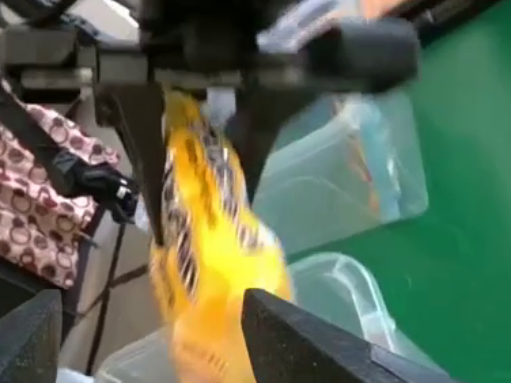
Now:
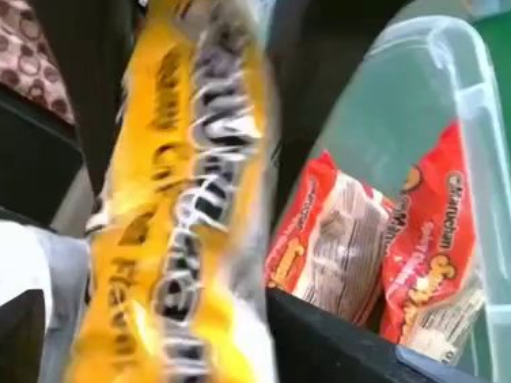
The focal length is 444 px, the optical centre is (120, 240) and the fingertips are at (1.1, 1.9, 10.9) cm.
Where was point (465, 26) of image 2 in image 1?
[356, 264]
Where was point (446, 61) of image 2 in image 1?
[349, 291]
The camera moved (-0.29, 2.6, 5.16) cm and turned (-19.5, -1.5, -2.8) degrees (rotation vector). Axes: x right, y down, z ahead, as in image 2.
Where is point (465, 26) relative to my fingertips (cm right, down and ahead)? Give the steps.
In image 1: (356, 264)
Lens distortion: small
Without the rotation = (356, 264) rotated by (19.5, 1.5, 2.8) degrees = (382, 121)
Shift in y = 121 - 26 = 95 px
Pixels from centre = 121 - 240 = -119 px
Depth = (focal length · move down - pixels from centre · move ahead) / shift = (444 · 2.6 - (-119) · 5.16) / 95 = (1154.4 - (-614.04)) / 95 = 1768.44 / 95 = 18.6 cm
Right of the camera ≈ 14.7 cm
Down from the camera ≈ -9.1 cm
From the fingertips = (right, down, depth) - fingertips = (14.7, -9.1, 18.6) - (1.1, 1.9, 10.9) = (13.6, -11.0, 7.7) cm
Between the fingers? no
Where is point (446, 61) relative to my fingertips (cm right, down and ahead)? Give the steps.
In image 1: (349, 291)
Lens distortion: small
Without the rotation = (349, 291) rotated by (19.5, 1.5, 2.8) degrees = (369, 150)
Shift in y = 150 - 61 = 89 px
Pixels from centre = 150 - 240 = -90 px
Depth = (focal length · move down - pixels from centre · move ahead) / shift = (444 · 2.6 - (-90) · 5.16) / 89 = (1154.4 - (-464.4)) / 89 = 1618.8 / 89 = 18.2 cm
Right of the camera ≈ 13.6 cm
Down from the camera ≈ -7.4 cm
From the fingertips = (right, down, depth) - fingertips = (13.6, -7.4, 18.2) - (1.1, 1.9, 10.9) = (12.5, -9.3, 7.3) cm
Between the fingers? no
